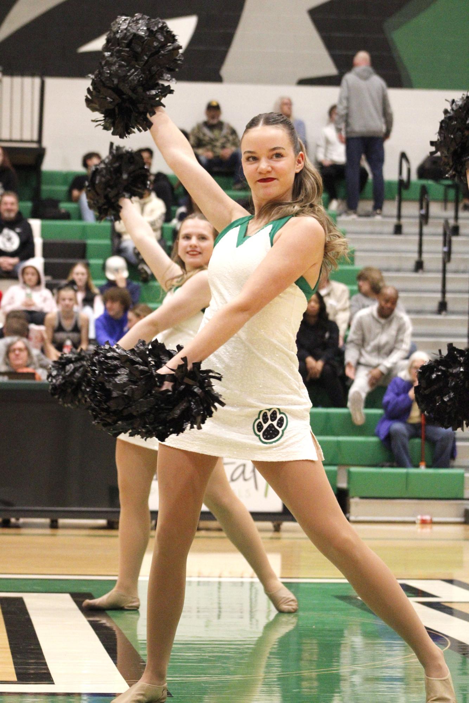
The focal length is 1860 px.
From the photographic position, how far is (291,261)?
4.63 m

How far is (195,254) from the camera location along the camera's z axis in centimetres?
708

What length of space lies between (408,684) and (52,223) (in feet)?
49.5

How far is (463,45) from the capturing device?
966 inches

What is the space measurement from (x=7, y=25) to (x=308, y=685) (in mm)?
18939

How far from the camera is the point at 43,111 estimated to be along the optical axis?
891 inches

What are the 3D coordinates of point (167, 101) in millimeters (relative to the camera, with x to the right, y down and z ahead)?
(-863, -3247, 24154)

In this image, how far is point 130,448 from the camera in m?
7.11

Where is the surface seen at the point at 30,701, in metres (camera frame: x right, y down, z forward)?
(-0.55, 0.95, 5.05)

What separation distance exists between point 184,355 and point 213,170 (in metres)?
18.3

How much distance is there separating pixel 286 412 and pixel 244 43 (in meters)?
19.9

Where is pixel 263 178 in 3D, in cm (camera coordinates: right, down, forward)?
(8, -46, 493)

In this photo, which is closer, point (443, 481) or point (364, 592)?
point (364, 592)

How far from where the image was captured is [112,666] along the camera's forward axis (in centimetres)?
580

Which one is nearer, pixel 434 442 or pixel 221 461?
pixel 221 461

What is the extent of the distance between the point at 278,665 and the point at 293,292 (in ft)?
5.35

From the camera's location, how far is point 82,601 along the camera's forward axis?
781cm

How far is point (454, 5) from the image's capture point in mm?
24574

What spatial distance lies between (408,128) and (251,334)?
20.2m

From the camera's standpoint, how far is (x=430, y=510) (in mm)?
14293

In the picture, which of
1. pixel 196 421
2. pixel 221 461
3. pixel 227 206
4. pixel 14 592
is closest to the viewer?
pixel 196 421

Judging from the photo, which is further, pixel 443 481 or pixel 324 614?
pixel 443 481

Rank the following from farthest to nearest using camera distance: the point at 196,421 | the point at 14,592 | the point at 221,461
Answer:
1. the point at 14,592
2. the point at 221,461
3. the point at 196,421
